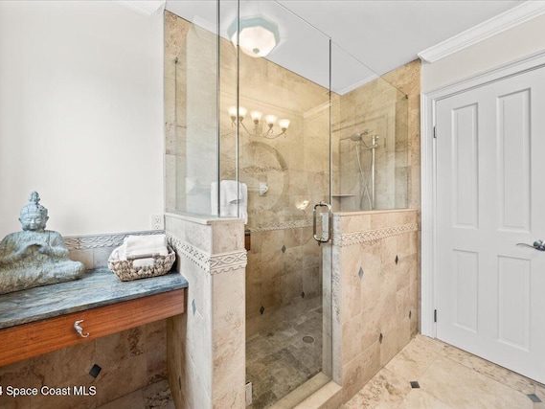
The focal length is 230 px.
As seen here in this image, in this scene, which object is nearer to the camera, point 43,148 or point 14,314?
point 14,314

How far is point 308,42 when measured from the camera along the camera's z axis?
1.84 m

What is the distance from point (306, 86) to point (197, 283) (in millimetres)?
1864

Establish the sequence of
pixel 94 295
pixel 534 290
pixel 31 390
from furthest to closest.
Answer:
1. pixel 534 290
2. pixel 31 390
3. pixel 94 295

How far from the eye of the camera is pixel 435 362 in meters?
1.75

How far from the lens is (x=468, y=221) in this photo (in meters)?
1.84

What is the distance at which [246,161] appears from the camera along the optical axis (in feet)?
5.73

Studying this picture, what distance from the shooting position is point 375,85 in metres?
2.25

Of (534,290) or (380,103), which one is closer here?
(534,290)

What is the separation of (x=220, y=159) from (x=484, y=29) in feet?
7.08

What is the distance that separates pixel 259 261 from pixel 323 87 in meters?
1.55

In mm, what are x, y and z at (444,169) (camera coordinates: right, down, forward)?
(1465, -300, 1959)

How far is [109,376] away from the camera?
141 cm

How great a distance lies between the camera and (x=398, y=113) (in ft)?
7.37

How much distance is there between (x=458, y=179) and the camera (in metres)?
1.89

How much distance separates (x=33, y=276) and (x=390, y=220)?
2.16m

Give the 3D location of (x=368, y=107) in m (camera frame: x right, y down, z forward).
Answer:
(0.93, -0.93, 2.23)

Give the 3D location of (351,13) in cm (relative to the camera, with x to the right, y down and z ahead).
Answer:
(55, -133, 161)

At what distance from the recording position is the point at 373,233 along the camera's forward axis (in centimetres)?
164

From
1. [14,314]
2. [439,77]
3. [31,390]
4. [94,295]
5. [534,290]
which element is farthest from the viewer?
[439,77]

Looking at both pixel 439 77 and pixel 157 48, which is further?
pixel 439 77

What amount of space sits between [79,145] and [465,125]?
8.95 ft

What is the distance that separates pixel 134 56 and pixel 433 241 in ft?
8.95
